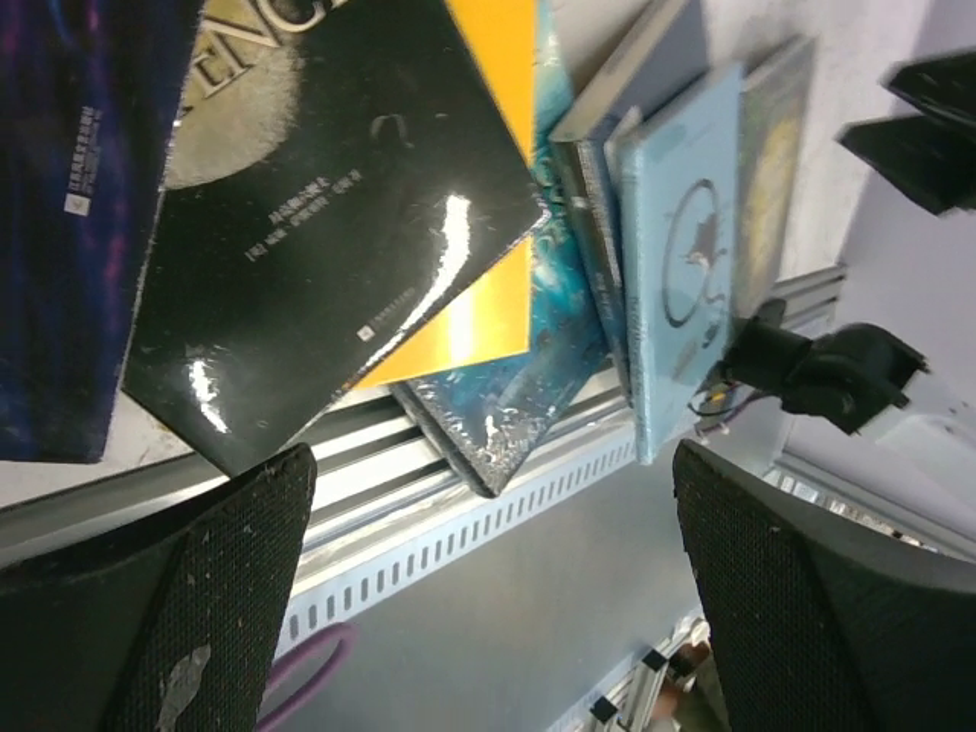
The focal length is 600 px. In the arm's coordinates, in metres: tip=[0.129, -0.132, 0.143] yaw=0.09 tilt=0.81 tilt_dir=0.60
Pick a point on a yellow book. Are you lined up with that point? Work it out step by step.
Yellow book: at (482, 327)
Spot straight below the gripper: (330, 337)
Gap right in the image ≈ 0.069 m
Gap up in the image ≈ -0.020 m
Image right, in the arm's axes = (cos(yaw), sin(yaw)) = (cos(0.09), sin(0.09)) = (0.996, 0.090)
Image up, in the arm's axes = (-sin(yaw), cos(yaw)) = (-0.090, 0.996)
Move = gap right × image right + gap up × image up = 0.069 × (0.996, 0.090) + (-0.020) × (-0.090, 0.996) = (0.071, -0.014) m
Target = tip + move = (0.129, -0.132) + (0.071, -0.014) = (0.200, -0.146) m
Distance to move = √(0.071² + (-0.014)²) = 0.072 m
Lined up (within 0.02 m)? 0.072 ≥ 0.02, so no
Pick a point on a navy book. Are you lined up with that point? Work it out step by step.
Navy book: at (93, 72)
Spot straight below the gripper: (330, 337)
Gap right in the image ≈ -0.047 m
Gap up in the image ≈ 0.083 m
Image right, in the arm's axes = (cos(yaw), sin(yaw)) = (cos(0.09), sin(0.09)) = (0.996, 0.090)
Image up, in the arm's axes = (-sin(yaw), cos(yaw)) = (-0.090, 0.996)
Move = gap right × image right + gap up × image up = -0.047 × (0.996, 0.090) + 0.083 × (-0.090, 0.996) = (-0.054, 0.078) m
Target = tip + move = (0.129, -0.132) + (-0.054, 0.078) = (0.075, -0.054) m
Distance to move = √((-0.054)² + 0.078²) = 0.095 m
Lined up (within 0.02 m)? 0.095 ≥ 0.02, so no
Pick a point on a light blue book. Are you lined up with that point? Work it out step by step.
Light blue book: at (679, 159)
Spot straight below the gripper: (330, 337)
Gap right in the image ≈ 0.211 m
Gap up in the image ≈ 0.029 m
Image right, in the arm's axes = (cos(yaw), sin(yaw)) = (cos(0.09), sin(0.09)) = (0.996, 0.090)
Image up, in the arm's axes = (-sin(yaw), cos(yaw)) = (-0.090, 0.996)
Move = gap right × image right + gap up × image up = 0.211 × (0.996, 0.090) + 0.029 × (-0.090, 0.996) = (0.208, 0.048) m
Target = tip + move = (0.129, -0.132) + (0.208, 0.048) = (0.337, -0.084) m
Distance to move = √(0.208² + 0.048²) = 0.213 m
Lined up (within 0.02 m)? 0.213 ≥ 0.02, so no
